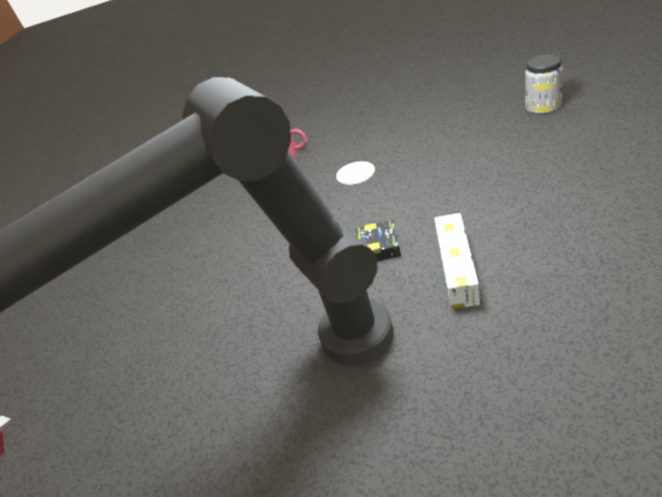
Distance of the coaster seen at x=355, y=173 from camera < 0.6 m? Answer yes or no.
No.
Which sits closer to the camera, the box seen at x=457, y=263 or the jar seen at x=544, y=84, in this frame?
box
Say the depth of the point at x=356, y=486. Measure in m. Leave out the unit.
0.605
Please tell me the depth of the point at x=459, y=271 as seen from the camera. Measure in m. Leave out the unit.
0.778
